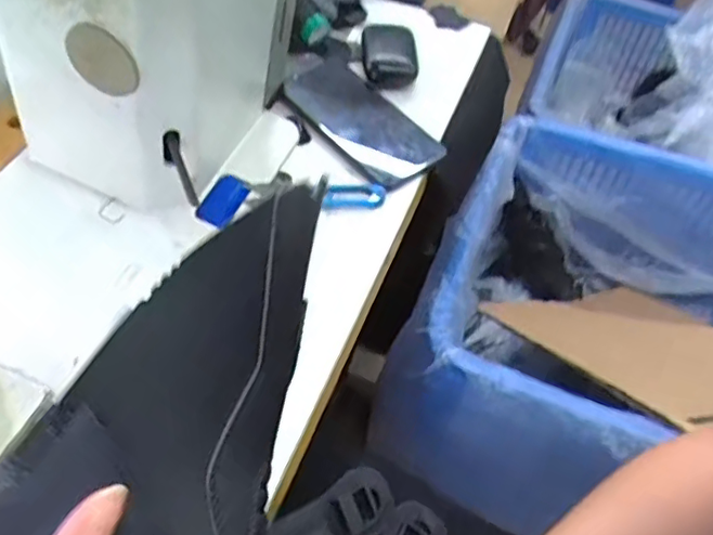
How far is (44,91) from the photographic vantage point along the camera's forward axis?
42.4 centimetres

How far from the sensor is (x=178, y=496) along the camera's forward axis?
252mm

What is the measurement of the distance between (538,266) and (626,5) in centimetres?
98.5

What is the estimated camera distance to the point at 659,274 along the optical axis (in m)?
1.063

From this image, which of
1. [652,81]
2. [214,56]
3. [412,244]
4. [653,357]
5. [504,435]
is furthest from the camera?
[652,81]

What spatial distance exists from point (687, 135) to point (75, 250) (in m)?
1.034

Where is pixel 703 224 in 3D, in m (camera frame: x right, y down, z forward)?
(0.541, -0.067, 0.993)

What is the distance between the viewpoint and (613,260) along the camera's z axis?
3.567ft

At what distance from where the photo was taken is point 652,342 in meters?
0.951

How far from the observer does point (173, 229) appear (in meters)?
0.489

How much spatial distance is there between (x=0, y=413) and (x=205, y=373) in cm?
19.5

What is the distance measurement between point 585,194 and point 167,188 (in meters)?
0.770

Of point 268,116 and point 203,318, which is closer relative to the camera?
point 203,318

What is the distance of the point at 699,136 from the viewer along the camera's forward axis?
43.05 inches

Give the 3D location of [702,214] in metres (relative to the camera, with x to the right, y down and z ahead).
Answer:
(0.534, -0.081, 0.984)

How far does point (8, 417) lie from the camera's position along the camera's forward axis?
1.269 ft

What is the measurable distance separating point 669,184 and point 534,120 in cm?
23.0

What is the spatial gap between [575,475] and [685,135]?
27.06 inches

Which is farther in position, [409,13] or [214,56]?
[409,13]

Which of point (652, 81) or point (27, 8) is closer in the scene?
point (27, 8)

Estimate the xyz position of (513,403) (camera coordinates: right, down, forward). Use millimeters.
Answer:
(157, 137, 641)

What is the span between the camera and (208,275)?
275mm

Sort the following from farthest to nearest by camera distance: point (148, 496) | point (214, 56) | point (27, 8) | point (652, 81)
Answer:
point (652, 81)
point (214, 56)
point (27, 8)
point (148, 496)
